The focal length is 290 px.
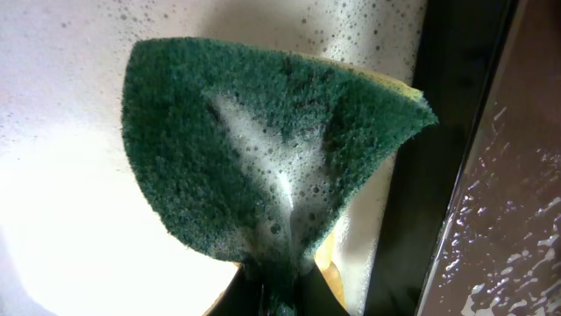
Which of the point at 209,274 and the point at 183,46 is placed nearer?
the point at 183,46

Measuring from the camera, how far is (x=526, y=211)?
153 millimetres

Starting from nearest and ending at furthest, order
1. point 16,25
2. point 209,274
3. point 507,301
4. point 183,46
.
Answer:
point 183,46
point 16,25
point 209,274
point 507,301

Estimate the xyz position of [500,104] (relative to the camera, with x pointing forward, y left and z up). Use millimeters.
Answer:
(128, -100, 25)

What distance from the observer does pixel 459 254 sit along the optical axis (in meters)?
0.159

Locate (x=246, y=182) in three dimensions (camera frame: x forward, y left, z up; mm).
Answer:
(73, 9, -6)

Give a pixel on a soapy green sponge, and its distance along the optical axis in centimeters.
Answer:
(262,158), 7.3 centimeters

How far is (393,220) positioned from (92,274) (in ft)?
0.478

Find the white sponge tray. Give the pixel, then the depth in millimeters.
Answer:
[71, 246], 124 millimeters

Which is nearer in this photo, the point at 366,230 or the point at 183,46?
the point at 183,46

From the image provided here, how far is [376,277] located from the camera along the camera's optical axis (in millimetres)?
155

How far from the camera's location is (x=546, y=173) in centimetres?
14.6

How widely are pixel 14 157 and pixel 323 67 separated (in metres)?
0.119

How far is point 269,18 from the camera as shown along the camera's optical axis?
0.332 ft

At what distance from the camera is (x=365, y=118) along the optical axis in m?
0.070

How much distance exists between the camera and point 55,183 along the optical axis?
0.368 ft

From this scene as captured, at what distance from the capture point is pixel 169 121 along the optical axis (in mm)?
68

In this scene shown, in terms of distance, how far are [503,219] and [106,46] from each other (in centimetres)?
20.3

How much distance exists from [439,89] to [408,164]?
34 mm
